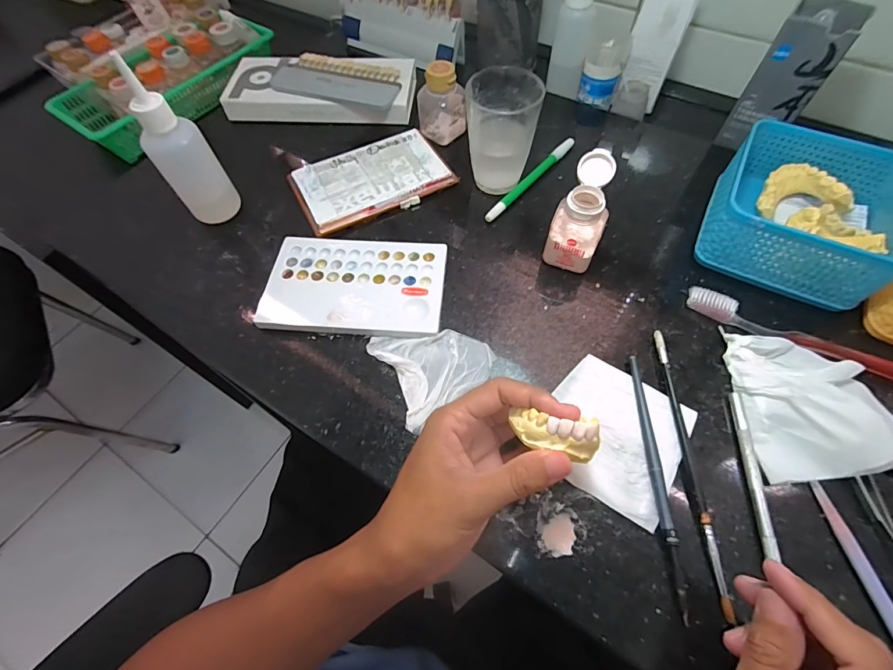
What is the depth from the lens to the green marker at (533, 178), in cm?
42.1
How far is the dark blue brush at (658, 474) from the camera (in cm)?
27.7
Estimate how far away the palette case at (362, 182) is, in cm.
42.2
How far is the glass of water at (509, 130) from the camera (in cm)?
39.3
